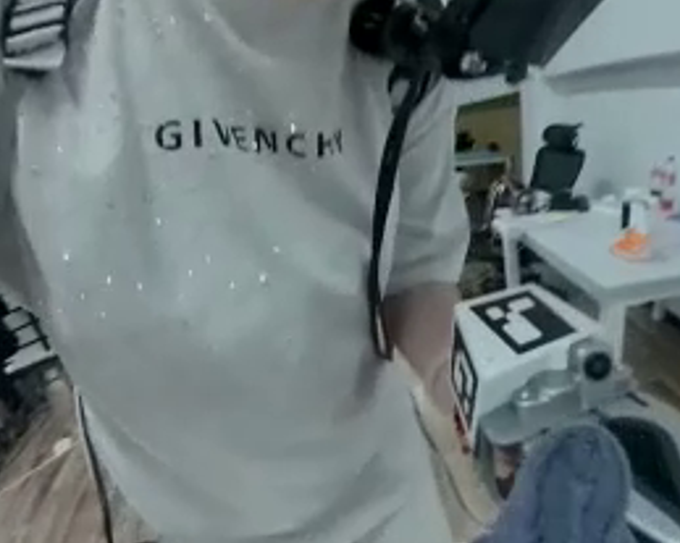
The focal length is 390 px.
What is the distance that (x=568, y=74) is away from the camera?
8.003ft

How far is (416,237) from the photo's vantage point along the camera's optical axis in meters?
0.406

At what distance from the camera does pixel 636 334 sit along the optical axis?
5.617 feet

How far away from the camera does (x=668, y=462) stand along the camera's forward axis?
0.407 feet

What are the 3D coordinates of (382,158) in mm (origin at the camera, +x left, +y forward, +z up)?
(-30, 338, 91)

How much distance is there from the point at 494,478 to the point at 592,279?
0.820 metres

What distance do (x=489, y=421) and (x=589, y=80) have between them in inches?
112.25

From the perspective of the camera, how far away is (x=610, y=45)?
1868 mm

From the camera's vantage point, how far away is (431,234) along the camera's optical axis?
15.90 inches

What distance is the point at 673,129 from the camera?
1521 millimetres

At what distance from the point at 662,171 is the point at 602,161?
3.381ft

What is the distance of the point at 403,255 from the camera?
0.418 metres

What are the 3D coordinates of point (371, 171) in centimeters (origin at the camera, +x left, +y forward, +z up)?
(-2.3, 34.2, 8.1)

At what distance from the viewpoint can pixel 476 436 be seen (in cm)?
20.3

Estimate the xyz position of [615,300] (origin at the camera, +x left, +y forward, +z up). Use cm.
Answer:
(-61.1, 76.1, -4.2)
